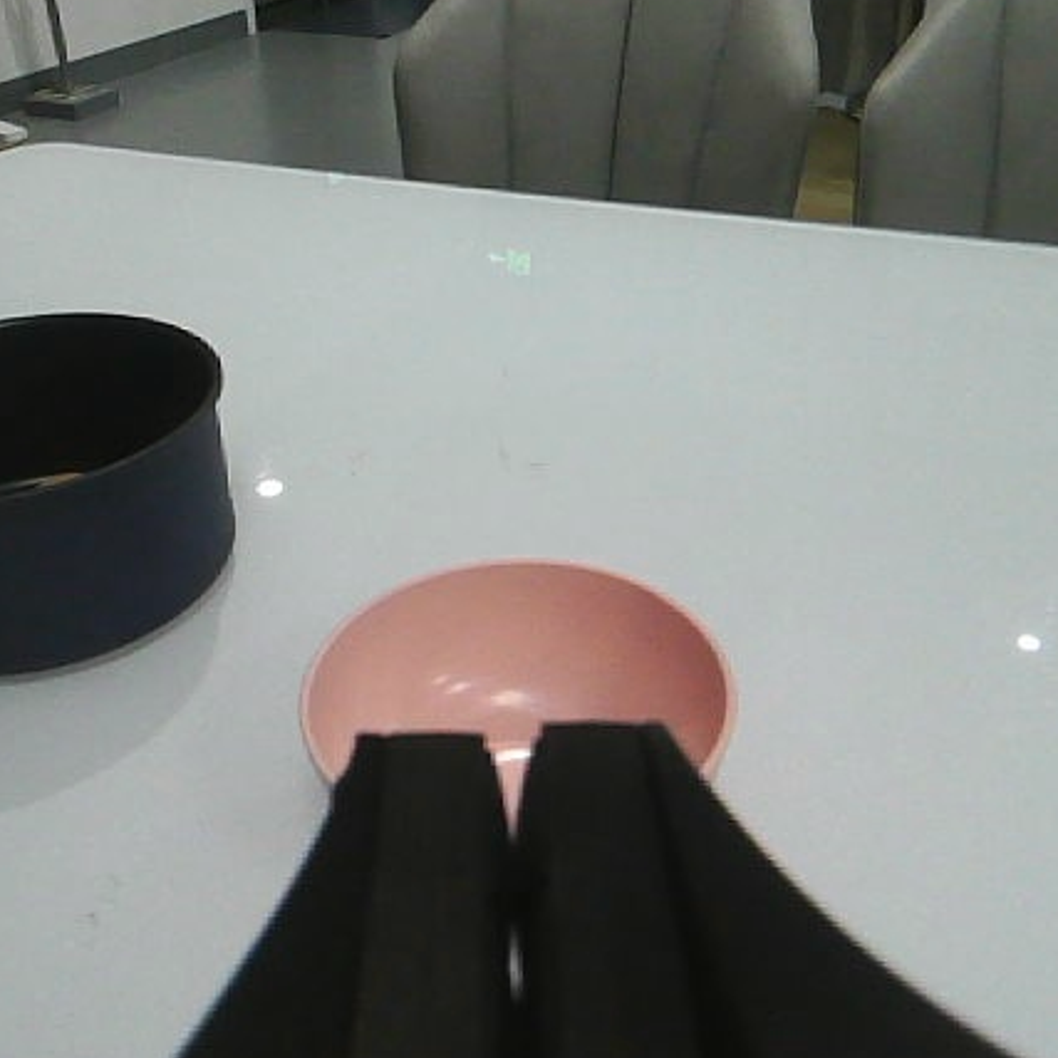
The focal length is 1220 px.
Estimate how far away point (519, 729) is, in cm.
42.8
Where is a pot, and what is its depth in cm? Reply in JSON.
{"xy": [35, 429], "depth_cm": 58.9}
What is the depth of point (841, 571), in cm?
52.4
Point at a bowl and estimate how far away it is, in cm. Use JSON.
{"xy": [499, 650], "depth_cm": 43.9}
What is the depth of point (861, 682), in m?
0.461
